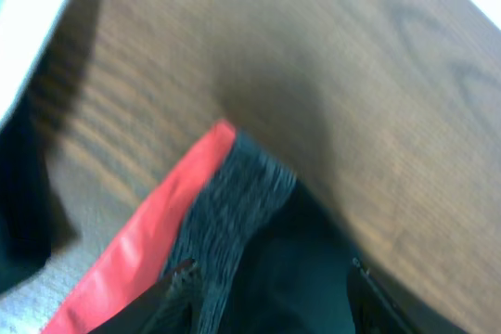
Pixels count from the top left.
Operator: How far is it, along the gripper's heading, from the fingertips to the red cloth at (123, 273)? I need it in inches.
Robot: I'd say 1.6 in.
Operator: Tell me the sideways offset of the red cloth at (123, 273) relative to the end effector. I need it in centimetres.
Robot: About 7.6 cm to the left.
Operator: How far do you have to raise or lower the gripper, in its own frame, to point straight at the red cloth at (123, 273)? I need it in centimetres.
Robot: Move the gripper 4.1 cm down.
